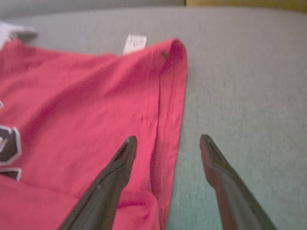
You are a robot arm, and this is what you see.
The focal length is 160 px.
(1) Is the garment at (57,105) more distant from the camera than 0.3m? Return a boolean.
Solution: false
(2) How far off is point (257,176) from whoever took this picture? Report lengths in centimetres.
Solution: That's 13.7cm.
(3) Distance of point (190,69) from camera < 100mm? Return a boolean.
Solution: false
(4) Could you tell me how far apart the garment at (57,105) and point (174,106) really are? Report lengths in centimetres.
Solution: I'd say 13.0cm.
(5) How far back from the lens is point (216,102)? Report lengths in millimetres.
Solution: 178mm from the camera.
